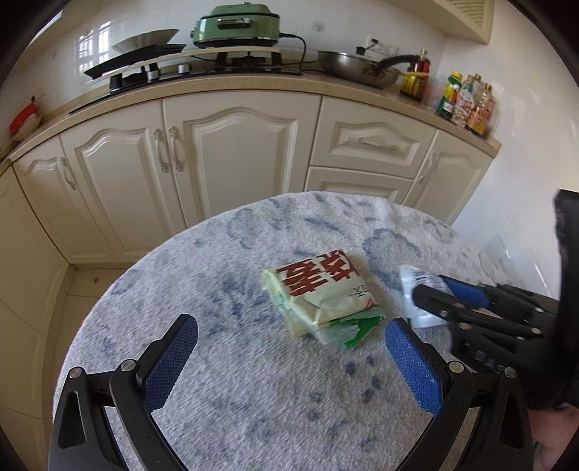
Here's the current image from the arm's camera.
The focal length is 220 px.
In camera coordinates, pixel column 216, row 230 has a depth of 19.8 cm.
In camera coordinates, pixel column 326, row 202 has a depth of 24.1 cm.
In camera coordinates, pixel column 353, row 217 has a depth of 23.2 cm.
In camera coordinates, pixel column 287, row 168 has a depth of 61.9 cm.
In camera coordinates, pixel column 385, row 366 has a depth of 13.7 cm.
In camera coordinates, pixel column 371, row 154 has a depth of 60.9 cm.
